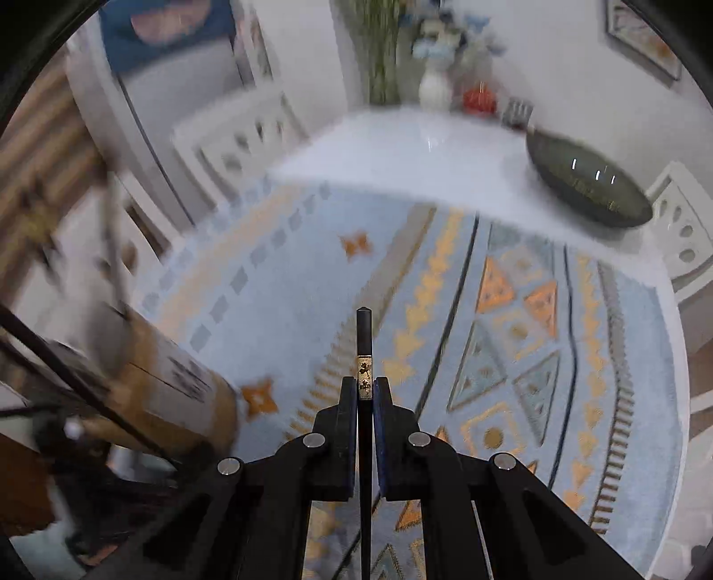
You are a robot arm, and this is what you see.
A straight line from the surface at [288, 98] to the surface at [237, 259] would be 0.557 metres long.
From the camera's viewpoint, the closer of the surface at [372, 223] and the surface at [288, 98] is the surface at [372, 223].
The camera sees the surface at [440, 159] at a depth of 0.440 metres.
